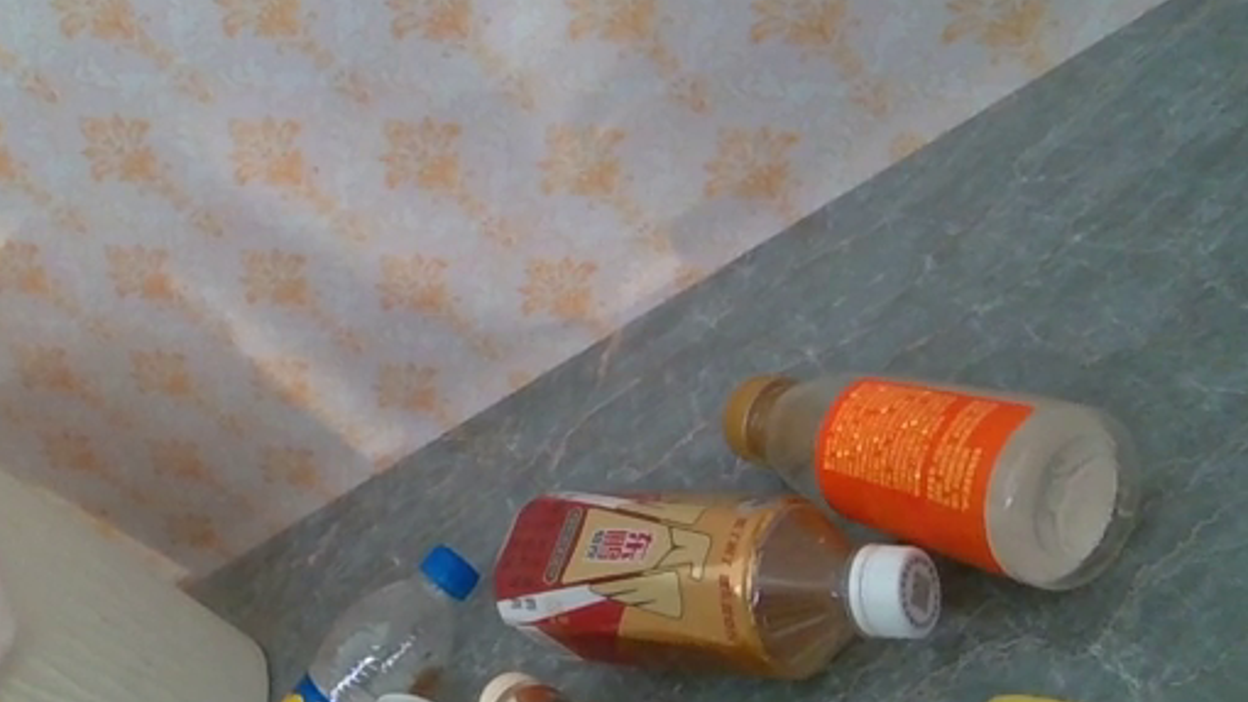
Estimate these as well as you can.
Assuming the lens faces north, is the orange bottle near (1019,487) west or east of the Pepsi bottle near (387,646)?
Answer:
east
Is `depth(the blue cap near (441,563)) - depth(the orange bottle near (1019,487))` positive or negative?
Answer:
positive
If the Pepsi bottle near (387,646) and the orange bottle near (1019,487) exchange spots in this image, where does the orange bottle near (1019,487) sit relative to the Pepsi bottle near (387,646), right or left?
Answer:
left
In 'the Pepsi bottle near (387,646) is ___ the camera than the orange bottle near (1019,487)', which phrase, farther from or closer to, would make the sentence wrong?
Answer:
closer to
